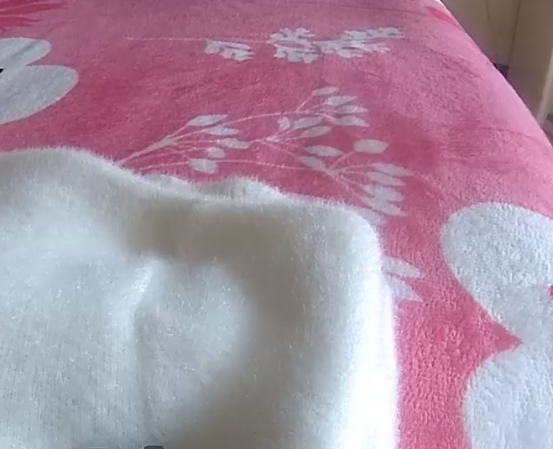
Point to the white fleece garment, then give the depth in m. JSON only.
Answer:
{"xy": [84, 322], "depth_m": 0.178}

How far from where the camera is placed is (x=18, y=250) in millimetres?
202

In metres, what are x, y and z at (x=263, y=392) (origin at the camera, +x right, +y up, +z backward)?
(-0.003, -0.041, -0.152)

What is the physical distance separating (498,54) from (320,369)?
70.66 inches

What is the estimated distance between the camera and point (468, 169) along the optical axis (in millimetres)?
356

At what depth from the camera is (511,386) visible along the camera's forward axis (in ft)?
0.765

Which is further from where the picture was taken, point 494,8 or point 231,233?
point 494,8

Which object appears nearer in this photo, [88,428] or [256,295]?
[88,428]

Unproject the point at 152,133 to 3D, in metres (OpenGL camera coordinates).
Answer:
(-0.073, 0.056, -0.370)

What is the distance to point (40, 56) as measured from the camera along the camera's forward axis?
0.481m

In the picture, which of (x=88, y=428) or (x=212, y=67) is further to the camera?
(x=212, y=67)

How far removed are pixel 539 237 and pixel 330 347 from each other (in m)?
0.196

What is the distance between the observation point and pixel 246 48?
0.483 m

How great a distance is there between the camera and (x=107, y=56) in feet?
1.554

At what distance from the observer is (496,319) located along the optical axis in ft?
0.861

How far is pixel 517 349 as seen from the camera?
249 mm

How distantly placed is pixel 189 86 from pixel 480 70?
24.1cm

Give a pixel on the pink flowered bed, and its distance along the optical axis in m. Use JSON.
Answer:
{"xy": [218, 96], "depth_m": 0.411}

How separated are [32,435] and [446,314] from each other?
0.182 meters
